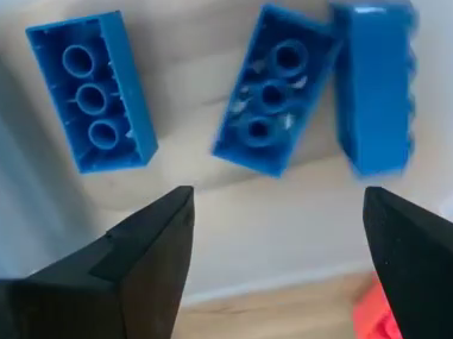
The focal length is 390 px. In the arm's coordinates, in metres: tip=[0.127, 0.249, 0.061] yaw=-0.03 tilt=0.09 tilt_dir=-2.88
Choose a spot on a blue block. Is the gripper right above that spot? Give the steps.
Blue block: pixel (80, 46)
Going straight down, the gripper lands at: (287, 142)
Error right in the image ≈ -0.081 m
Error up in the image ≈ 0.038 m
Image right, in the arm's axes = (cos(yaw), sin(yaw)) = (cos(-0.03), sin(-0.03)) = (1.000, -0.030)
Image up, in the arm's axes = (-sin(yaw), cos(yaw)) = (0.030, 1.000)
Move = error right × image right + error up × image up = -0.081 × (1.000, -0.030) + 0.038 × (0.030, 1.000) = (-0.080, 0.040) m
Goal = tip + move = (0.127, 0.249) + (-0.080, 0.040) = (0.047, 0.289) m
Length of the move = √((-0.080)² + 0.040²) = 0.089 m
Lined up (within 0.02 m)? 0.089 ≥ 0.02, so no
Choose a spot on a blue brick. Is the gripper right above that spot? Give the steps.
Blue brick: pixel (376, 23)
Going straight down, the gripper lands at: (287, 142)
Error right in the image ≈ 0.028 m
Error up in the image ≈ 0.048 m
Image right, in the arm's axes = (cos(yaw), sin(yaw)) = (cos(-0.03), sin(-0.03)) = (1.000, -0.030)
Image up, in the arm's axes = (-sin(yaw), cos(yaw)) = (0.030, 1.000)
Move = error right × image right + error up × image up = 0.028 × (1.000, -0.030) + 0.048 × (0.030, 1.000) = (0.029, 0.047) m
Goal = tip + move = (0.127, 0.249) + (0.029, 0.047) = (0.156, 0.296) m
Length of the move = √(0.029² + 0.047²) = 0.055 m
Lined up (within 0.02 m)? 0.055 ≥ 0.02, so no
